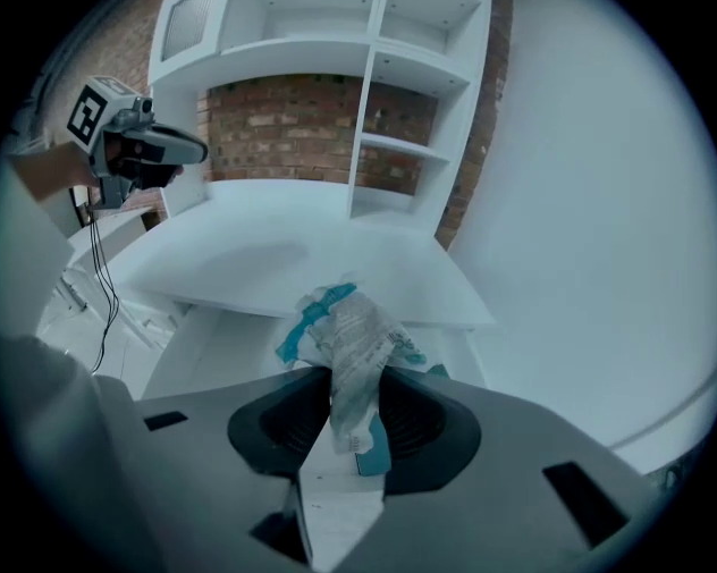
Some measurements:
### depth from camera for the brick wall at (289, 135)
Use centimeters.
54.3 centimeters

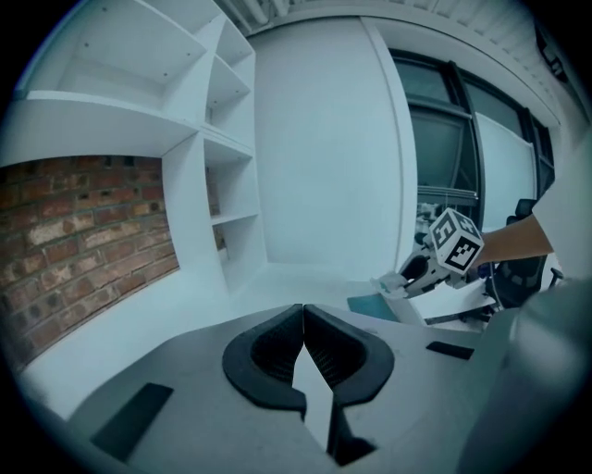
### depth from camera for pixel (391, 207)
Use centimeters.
73.8 centimeters

